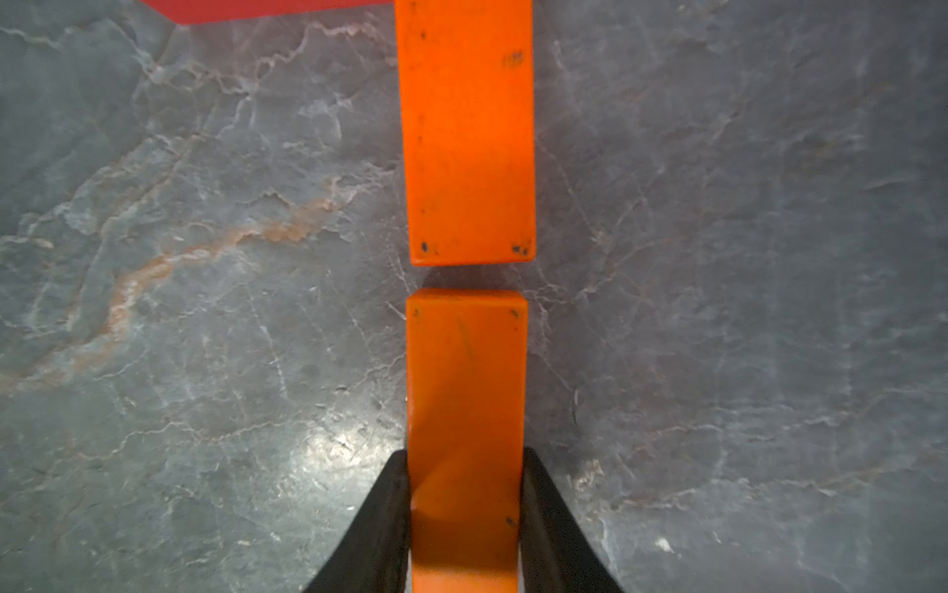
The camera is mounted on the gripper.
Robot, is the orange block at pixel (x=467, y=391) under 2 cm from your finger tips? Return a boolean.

false

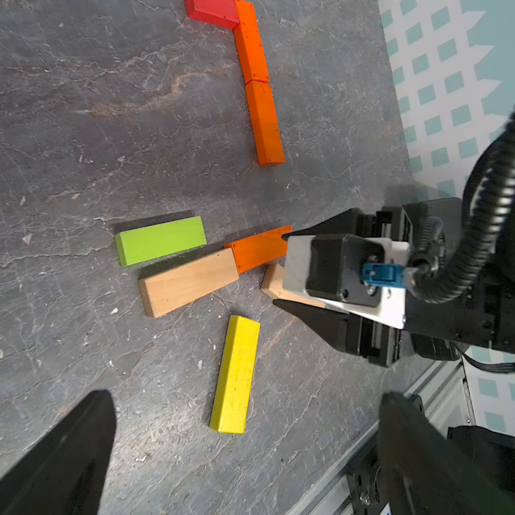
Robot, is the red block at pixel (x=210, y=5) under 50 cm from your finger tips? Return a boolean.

true

